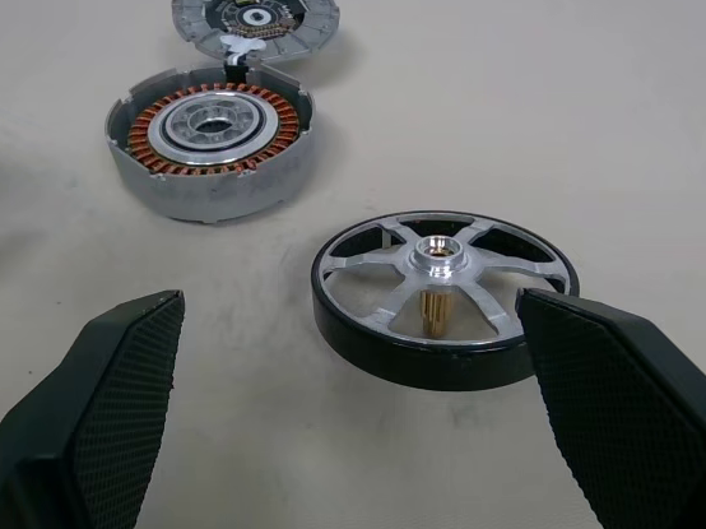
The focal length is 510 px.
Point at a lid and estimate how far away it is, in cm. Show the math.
Position in the image: (279, 7)
Opposite edges: (172, 3), (338, 19)
Size in pixels = √((338 - 172)² + (19 - 3)²) = 167 px
Real size ≈ 9.4 cm
Distance from the camera = focal length × real size / size in pixels = 510 × 9.4 / 167 = 28.7 cm
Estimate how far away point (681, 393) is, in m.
0.062
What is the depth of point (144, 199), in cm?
22.1
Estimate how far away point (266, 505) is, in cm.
14.3
